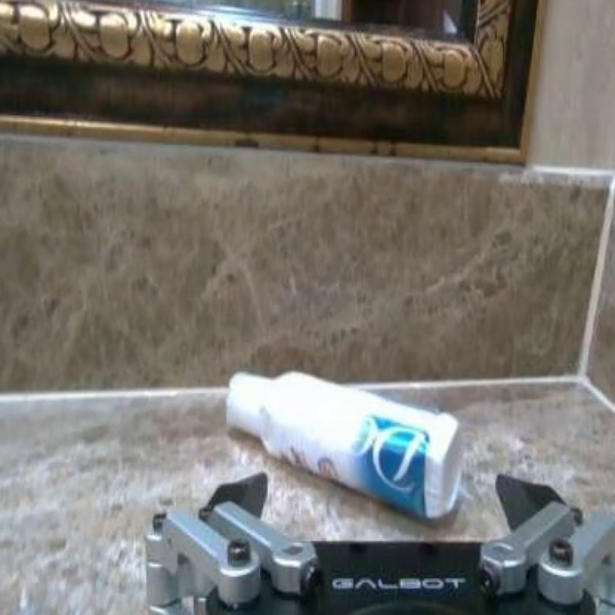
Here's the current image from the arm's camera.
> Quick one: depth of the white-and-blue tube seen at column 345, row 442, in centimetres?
Approximately 24.1 cm
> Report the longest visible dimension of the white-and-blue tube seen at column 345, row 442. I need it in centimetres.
Approximately 13.9 cm
